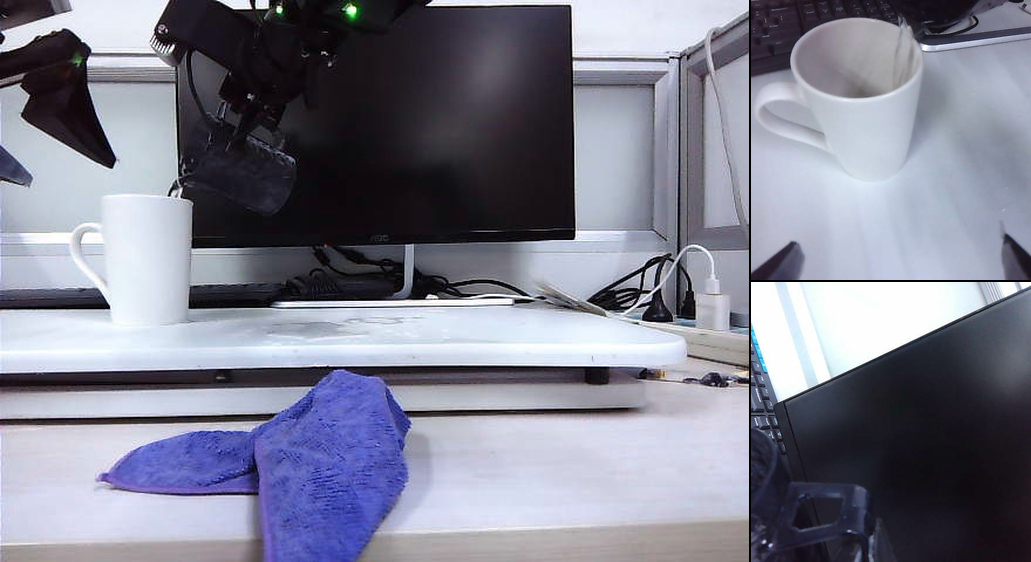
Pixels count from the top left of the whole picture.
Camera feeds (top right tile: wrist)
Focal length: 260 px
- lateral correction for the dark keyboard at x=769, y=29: left
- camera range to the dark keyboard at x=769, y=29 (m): 0.330
